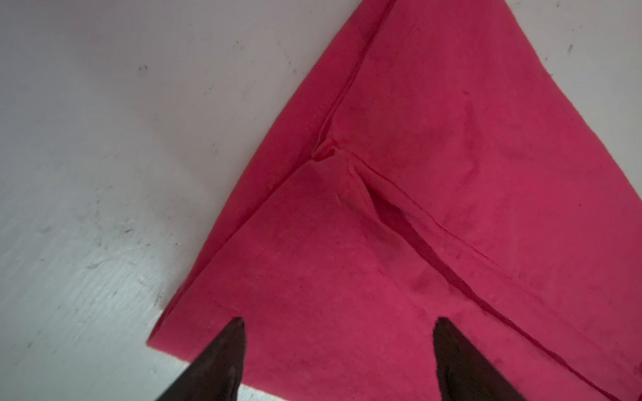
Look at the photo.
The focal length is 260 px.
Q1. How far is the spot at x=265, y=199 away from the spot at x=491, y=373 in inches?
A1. 4

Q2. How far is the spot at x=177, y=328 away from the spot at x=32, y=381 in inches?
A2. 2

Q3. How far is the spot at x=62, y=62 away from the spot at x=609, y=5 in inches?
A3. 13

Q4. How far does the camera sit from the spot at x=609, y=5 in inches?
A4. 7

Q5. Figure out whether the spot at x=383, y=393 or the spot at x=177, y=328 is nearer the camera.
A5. spot at x=177, y=328

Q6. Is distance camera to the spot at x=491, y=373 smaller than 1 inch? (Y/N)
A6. N

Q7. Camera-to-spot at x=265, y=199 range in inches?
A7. 5

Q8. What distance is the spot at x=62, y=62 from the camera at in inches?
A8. 4

